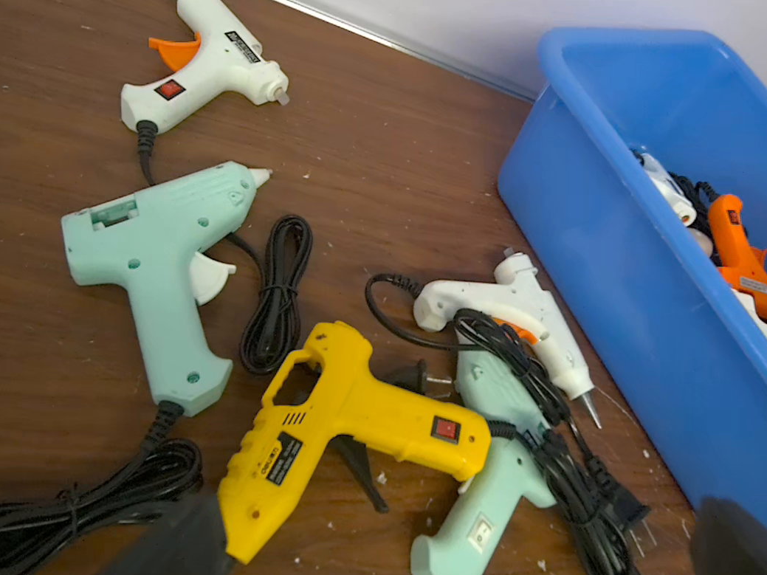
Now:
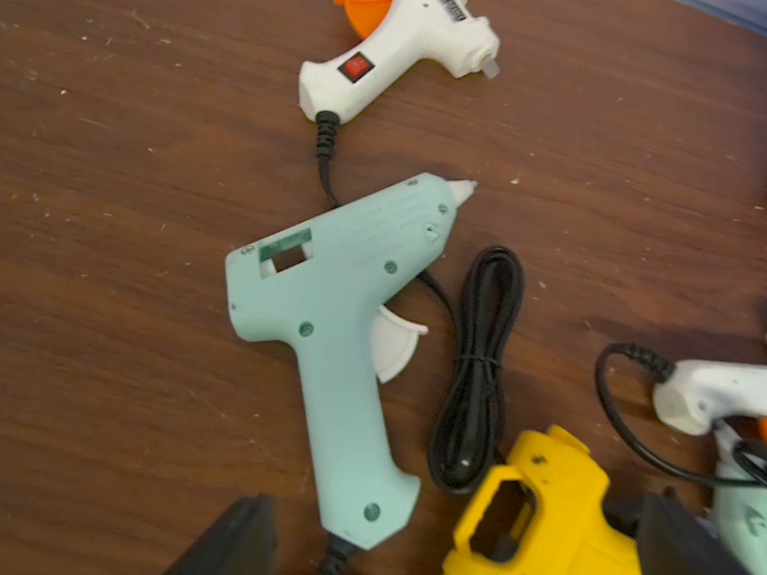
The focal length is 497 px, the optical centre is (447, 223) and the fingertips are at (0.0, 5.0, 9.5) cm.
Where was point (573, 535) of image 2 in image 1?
[346, 380]
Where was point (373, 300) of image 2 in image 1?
[190, 246]
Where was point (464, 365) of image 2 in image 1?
[267, 293]
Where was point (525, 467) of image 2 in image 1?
[312, 344]
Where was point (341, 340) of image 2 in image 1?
[164, 272]
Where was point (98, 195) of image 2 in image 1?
out of view
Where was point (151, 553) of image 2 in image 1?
out of view
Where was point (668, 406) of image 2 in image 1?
[421, 312]
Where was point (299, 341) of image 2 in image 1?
[128, 274]
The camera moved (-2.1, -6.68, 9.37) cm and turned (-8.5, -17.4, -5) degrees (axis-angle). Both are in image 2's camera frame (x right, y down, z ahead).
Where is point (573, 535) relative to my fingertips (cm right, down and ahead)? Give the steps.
Match in image 1: (346, 380)
Lens distortion: small
With the camera's turn undone = (346, 380) rotated by (8.5, 17.4, 5) degrees = (490, 297)
Parallax in y = 297 − 535 = -238 px
Pixels from centre = 297 − 223 = 74 px
Depth = (focal length × move down − pixels from centre × move ahead) / parallax = (497 × (-6.68) − 74 × 9.37) / (-238) = (-3319.96 − 693.38) / (-238) = -4013.34 / (-238) = 16.9 cm
Right of the camera ≈ 4.2 cm
Down from the camera ≈ 9.9 cm
From the fingertips = (right, down, depth) − fingertips = (4.2, 9.9, 16.9) − (0.0, 5.0, 9.5) = (4.2, 4.9, 7.4) cm
Between the fingers? no
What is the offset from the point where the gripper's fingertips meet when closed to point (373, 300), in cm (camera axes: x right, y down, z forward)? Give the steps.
Match in image 1: (190, 246)
Lens distortion: small
With the camera's turn undone = (190, 246) rotated by (8.5, 17.4, 5) degrees = (361, 159)
Parallax in y = 159 − 300 = -141 px
Pixels from centre = 159 − 223 = -64 px
Depth = (focal length × move down − pixels from centre × move ahead) / parallax = (497 × (-6.68) − (-64) × 9.37) / (-141) = (-3319.96 − (-599.68)) / (-141) = -2720.28 / (-141) = 19.3 cm
Right of the camera ≈ -2.9 cm
Down from the camera ≈ 2.8 cm
From the fingertips = (right, down, depth) − fingertips = (-2.9, 2.8, 19.3) − (0.0, 5.0, 9.5) = (-2.9, -2.2, 9.8) cm
Between the fingers? no
